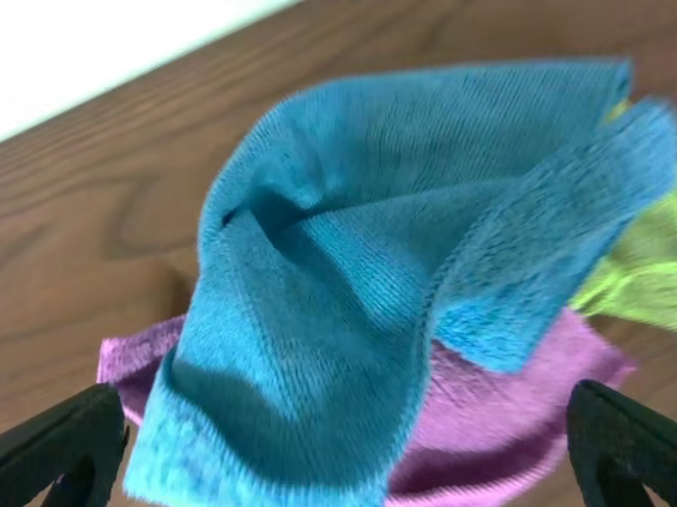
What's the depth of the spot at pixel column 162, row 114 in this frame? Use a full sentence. The camera is separated from the spot at pixel column 162, row 114 by 274 mm.
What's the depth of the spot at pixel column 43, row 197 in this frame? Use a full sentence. The camera is separated from the spot at pixel column 43, row 197 by 278 mm.
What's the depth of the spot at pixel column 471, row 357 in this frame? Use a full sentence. The camera is separated from the spot at pixel column 471, row 357 by 163 mm.
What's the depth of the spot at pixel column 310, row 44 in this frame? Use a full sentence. The camera is separated from the spot at pixel column 310, row 44 by 266 mm.
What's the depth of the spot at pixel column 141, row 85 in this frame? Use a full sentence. The camera is separated from the spot at pixel column 141, row 85 by 280 mm.
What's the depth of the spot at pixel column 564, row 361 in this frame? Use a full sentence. The camera is separated from the spot at pixel column 564, row 361 by 187 mm.
